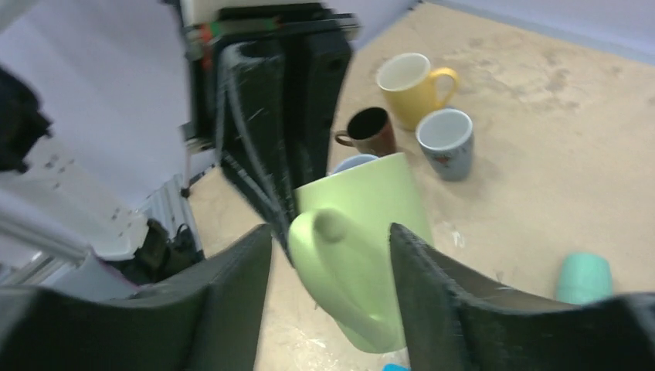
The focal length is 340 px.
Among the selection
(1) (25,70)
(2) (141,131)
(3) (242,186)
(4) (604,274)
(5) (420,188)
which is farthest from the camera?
(2) (141,131)

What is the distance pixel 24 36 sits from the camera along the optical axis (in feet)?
1.771

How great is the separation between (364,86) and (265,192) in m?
0.558

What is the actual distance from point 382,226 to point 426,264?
2.78 inches

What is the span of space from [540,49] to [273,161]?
1.883 feet

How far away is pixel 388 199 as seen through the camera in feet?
0.572

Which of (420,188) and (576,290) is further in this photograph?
(420,188)

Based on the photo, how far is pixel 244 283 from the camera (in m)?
0.108

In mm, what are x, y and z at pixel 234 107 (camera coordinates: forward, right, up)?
(143, -42, 35)

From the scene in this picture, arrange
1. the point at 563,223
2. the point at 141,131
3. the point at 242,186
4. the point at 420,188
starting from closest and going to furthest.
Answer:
the point at 242,186 → the point at 563,223 → the point at 420,188 → the point at 141,131

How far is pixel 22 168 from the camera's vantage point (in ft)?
1.073

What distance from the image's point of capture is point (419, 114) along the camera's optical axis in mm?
516

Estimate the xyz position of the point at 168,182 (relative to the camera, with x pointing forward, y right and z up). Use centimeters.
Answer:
(79.4, -39.2, 1.8)

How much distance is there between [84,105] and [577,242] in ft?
2.695

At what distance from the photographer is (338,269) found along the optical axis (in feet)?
0.568

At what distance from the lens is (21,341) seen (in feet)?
0.119

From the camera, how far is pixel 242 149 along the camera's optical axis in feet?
0.608

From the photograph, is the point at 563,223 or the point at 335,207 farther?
the point at 563,223

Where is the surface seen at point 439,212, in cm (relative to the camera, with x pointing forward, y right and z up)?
(46.4, 14.7, -3.0)

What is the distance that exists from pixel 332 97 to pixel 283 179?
47mm

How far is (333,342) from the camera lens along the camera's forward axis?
42.9cm

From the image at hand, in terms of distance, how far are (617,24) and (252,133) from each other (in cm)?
61.1

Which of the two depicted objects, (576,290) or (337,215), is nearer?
(337,215)
